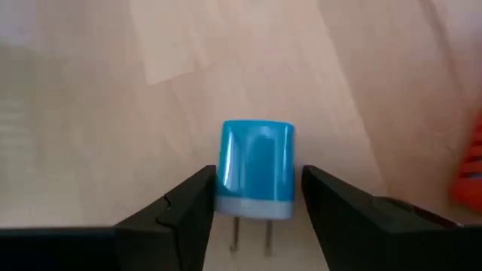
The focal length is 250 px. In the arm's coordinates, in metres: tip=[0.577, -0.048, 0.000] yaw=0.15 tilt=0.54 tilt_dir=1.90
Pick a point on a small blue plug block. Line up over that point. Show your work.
Small blue plug block: pixel (256, 161)
Spot straight below the gripper: (263, 175)
Gap right in the picture ~ -0.002 m
Gap up in the picture ~ 0.005 m
Picture right, in the arm's axes = (cos(yaw), sin(yaw)) = (cos(0.15), sin(0.15)) = (0.989, 0.149)
Picture up, in the arm's axes = (-sin(yaw), cos(yaw)) = (-0.149, 0.989)
Move = gap right * picture right + gap up * picture up = -0.002 * (0.989, 0.149) + 0.005 * (-0.149, 0.989) = (-0.003, 0.005) m
New position = tip + move = (0.577, -0.048) + (-0.003, 0.005) = (0.574, -0.043) m
Distance to move = sqrt((-0.003)**2 + 0.005**2) = 0.006 m
Lined up already (within 0.02 m)? 0.006 < 0.02, so yes
